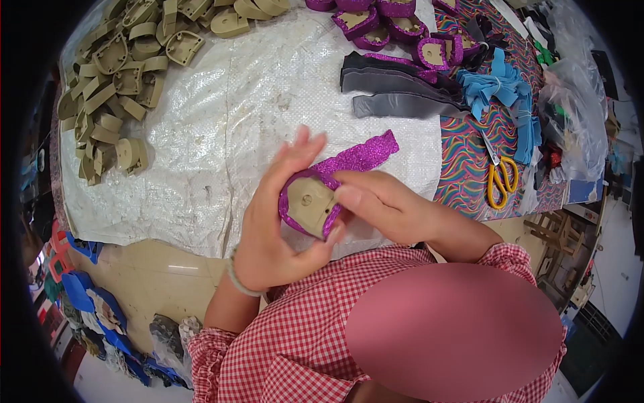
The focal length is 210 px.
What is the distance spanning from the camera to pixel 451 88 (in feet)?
0.746

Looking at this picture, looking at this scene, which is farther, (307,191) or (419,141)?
(419,141)

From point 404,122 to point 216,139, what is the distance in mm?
264

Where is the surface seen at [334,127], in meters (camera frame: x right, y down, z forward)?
(0.000, -0.106, 0.256)

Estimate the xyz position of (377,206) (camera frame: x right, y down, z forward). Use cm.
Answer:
(3.5, -0.1, 16.7)

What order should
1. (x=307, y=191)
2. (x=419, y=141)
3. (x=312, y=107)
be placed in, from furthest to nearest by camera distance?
(x=419, y=141) > (x=312, y=107) > (x=307, y=191)

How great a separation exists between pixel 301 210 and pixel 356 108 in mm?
168

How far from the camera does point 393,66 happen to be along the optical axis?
0.215 metres

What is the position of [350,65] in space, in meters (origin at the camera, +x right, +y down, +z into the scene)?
(0.020, -0.178, 0.212)

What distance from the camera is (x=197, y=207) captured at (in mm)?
260

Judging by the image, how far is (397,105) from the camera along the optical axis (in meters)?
0.245

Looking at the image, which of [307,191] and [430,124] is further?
[430,124]

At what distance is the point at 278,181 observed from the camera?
0.470 ft

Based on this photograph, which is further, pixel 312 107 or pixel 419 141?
pixel 419 141

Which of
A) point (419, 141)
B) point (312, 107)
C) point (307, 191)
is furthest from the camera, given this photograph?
point (419, 141)

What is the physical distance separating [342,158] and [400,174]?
0.083 m

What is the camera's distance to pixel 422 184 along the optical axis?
27.5cm

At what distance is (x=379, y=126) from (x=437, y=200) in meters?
0.156

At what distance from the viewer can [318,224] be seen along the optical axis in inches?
6.78

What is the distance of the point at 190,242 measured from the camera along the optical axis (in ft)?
0.844

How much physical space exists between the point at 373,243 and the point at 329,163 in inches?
5.09

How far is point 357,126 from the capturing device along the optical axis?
0.854ft

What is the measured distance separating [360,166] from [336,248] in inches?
4.56
